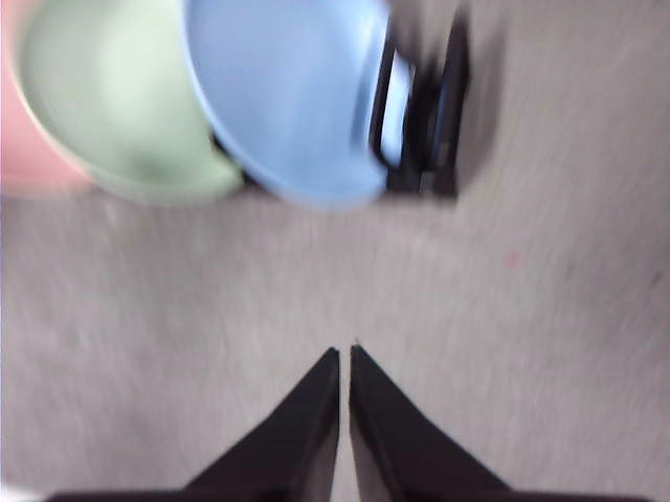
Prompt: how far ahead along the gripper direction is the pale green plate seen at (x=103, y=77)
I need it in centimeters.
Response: Close to 28.6 centimeters.

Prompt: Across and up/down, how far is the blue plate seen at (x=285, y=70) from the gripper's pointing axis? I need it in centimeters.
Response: It's 4.2 centimeters left and 6.9 centimeters up.

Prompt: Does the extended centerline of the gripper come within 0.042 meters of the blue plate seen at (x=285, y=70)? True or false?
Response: false

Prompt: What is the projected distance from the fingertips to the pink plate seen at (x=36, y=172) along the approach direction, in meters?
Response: 0.310 meters.

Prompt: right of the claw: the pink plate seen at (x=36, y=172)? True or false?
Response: false

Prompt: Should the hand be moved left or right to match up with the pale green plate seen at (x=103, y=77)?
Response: Left, as far as I can tell.

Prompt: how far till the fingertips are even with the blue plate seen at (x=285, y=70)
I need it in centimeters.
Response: Something like 26.3 centimeters.

